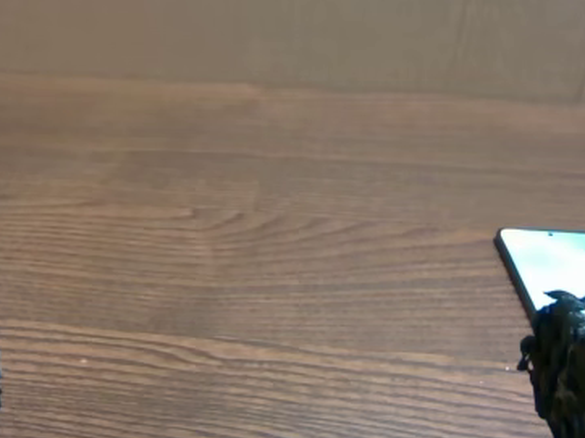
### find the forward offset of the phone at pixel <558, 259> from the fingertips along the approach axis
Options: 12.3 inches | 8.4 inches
8.4 inches

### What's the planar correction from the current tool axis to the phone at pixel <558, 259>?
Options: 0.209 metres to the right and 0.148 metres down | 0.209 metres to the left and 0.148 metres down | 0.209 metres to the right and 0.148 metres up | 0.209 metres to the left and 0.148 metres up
0.209 metres to the right and 0.148 metres down

